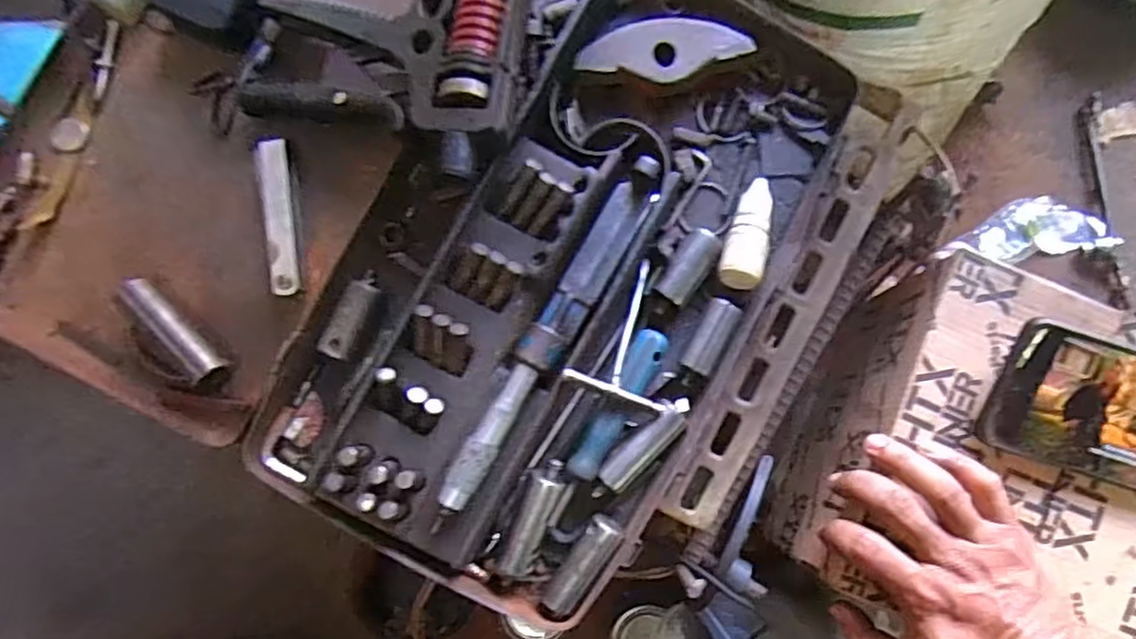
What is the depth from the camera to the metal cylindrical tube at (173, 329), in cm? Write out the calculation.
Edge pixels: (118, 287), (218, 388)
Real span parallel to the image plane ~ 7.8 cm
Span in pixels = sqrt((218 - 118)**2 + (388 - 287)**2) = 142 px
Focal length ~ 680 px
Depth = focal length * real span / span in pixels = 680 * 7.8 / 142 = 37.4 cm
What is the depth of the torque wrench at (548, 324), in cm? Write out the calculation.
Edge pixels: (649, 170), (441, 515)
Real span parallel to the image plane ~ 21.4 cm
Span in pixels = sqrt((649 - 441)**2 + (515 - 170)**2) = 403 px
Depth = focal length * real span / span in pixels = 680 * 21.4 / 403 = 36.1 cm
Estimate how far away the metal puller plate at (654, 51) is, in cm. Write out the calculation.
Edge pixels: (575, 57), (757, 45)
Real span parallel to the image plane ~ 10.3 cm
Span in pixels = sqrt((757 - 575)**2 + (57 - 45)**2) = 182 px
Depth = focal length * real span / span in pixels = 680 * 10.3 / 182 = 38.5 cm
